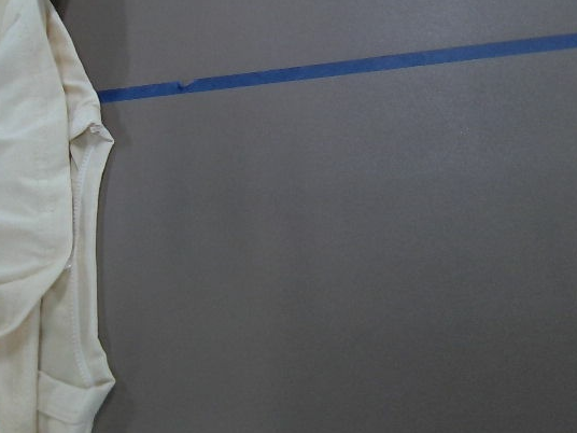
From the viewpoint of this photo, the point at (444,268) is 0.266 m away.
Between the point at (174,414) and the point at (127,49), the one closer to the camera is the point at (174,414).
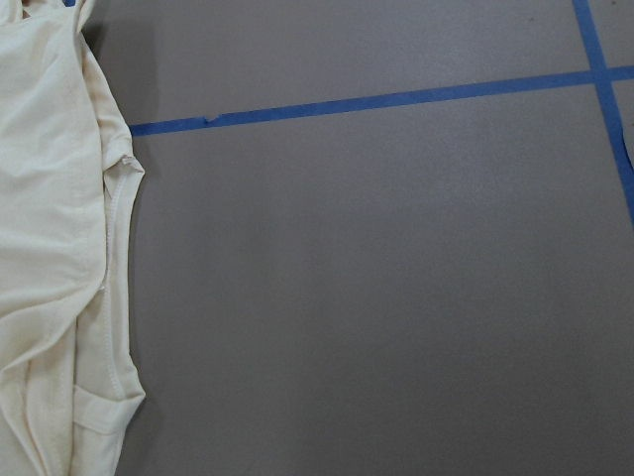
From the viewpoint of this photo, the point at (518,387) is 0.244 m away.
Between the point at (511,300) and the point at (23,23), the one closer to the camera is the point at (511,300).
